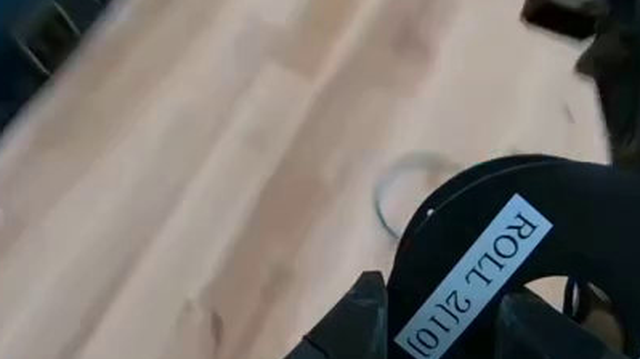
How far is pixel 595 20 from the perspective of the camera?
0.572 feet

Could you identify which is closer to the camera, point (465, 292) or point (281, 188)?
point (465, 292)

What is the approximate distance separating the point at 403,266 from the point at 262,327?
288 mm

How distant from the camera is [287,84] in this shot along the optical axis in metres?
0.454

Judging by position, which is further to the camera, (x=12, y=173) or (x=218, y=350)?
(x=12, y=173)

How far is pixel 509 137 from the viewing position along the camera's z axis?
436mm

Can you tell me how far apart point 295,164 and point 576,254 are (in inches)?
13.12

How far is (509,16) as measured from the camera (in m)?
0.489

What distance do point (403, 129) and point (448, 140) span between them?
0.129 ft

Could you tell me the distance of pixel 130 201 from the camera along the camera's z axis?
0.410 meters

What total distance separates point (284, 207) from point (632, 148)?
283 mm

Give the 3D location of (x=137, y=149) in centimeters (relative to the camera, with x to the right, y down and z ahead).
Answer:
(-13.9, -2.2, 42.8)

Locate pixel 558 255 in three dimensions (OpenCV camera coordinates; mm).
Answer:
(49, 15, 99)

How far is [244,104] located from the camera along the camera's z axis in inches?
17.54

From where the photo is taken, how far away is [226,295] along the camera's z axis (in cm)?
38.1

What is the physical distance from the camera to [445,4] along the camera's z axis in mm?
494

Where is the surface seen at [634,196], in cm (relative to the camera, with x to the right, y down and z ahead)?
(6.4, 0.3, 9.8)

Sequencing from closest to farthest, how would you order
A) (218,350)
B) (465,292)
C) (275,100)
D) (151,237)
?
(465,292) < (218,350) < (151,237) < (275,100)

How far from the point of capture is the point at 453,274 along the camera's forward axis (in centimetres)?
10.2

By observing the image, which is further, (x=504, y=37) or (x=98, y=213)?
(x=504, y=37)

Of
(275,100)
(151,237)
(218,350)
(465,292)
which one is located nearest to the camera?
(465,292)

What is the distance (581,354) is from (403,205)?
346mm

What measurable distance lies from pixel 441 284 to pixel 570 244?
0.090 feet
